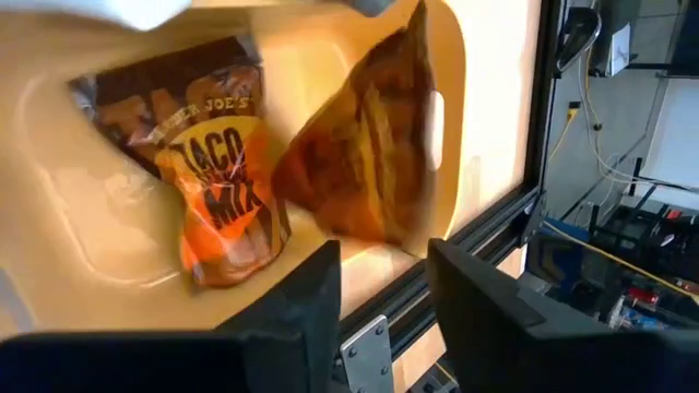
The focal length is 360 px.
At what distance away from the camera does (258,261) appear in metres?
0.199

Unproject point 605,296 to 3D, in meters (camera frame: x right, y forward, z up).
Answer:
(1.448, 1.969, -0.563)

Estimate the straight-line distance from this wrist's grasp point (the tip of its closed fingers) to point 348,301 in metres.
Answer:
0.213

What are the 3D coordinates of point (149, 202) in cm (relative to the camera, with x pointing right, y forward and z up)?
(-10.0, 17.7, -0.3)

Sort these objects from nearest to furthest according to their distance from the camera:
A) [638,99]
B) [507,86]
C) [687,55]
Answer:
[507,86]
[687,55]
[638,99]

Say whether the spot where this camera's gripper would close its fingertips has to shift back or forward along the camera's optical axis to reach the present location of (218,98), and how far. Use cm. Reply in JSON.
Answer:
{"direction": "forward", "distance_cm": 5.6}

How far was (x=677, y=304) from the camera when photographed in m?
1.771

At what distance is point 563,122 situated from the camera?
2.462 m

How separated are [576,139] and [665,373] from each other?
3.185m

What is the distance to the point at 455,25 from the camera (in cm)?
17.0

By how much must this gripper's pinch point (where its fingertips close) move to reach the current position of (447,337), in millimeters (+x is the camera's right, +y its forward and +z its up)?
(15, -19, -18)

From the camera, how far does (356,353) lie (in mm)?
297

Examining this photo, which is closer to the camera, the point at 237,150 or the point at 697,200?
the point at 237,150

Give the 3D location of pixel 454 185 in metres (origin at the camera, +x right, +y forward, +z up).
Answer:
(0.064, 0.211, 0.007)

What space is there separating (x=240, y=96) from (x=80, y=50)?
2.51 inches

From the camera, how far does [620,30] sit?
7.789 ft

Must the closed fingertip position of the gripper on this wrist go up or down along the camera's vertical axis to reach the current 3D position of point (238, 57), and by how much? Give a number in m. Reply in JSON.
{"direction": "up", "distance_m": 0.083}

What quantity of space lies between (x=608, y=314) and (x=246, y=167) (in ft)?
7.971

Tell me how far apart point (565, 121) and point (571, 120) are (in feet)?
0.386

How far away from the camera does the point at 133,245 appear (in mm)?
178

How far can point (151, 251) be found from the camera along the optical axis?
18.4 cm

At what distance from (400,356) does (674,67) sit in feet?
12.696

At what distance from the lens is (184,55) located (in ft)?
0.519

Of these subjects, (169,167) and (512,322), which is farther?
(169,167)

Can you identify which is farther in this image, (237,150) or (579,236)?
(579,236)

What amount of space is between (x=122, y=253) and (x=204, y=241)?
4.2 cm

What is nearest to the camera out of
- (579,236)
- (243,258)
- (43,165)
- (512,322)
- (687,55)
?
(512,322)
